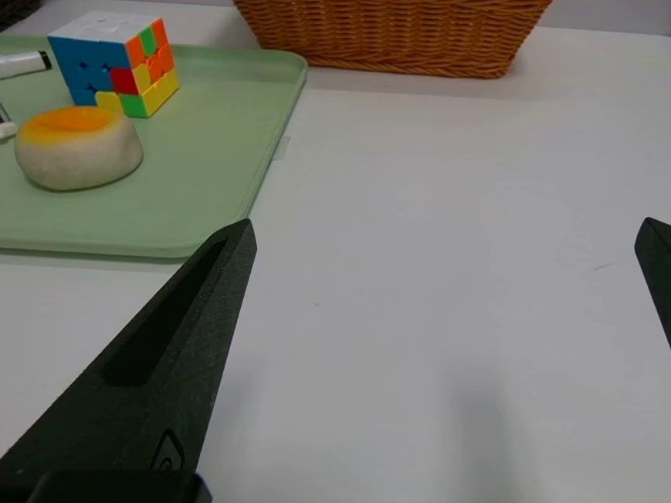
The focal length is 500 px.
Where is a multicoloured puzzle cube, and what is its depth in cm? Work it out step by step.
Pixel: (111, 48)
Opposite edges: (64, 81), (170, 49)
Apparent size = √((170 − 64)² + (81 − 49)²) = 111 px
Real size ≈ 7.4 cm
Depth = focal length × real size / apparent size = 500 × 7.4 / 111 = 33.3 cm
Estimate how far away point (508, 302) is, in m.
0.248
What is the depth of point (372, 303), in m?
0.242
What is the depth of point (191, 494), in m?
0.057
